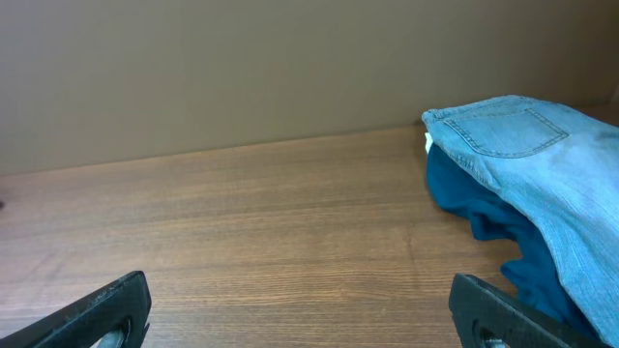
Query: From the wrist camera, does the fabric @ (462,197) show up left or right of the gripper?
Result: right
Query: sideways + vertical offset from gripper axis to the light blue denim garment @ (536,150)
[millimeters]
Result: right by 285 millimeters and down by 64 millimeters
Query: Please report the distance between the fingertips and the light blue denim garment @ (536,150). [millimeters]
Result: ~416 millimeters
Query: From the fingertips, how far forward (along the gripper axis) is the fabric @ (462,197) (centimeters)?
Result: ~25.9 centimeters
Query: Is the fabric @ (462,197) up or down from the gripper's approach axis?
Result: down
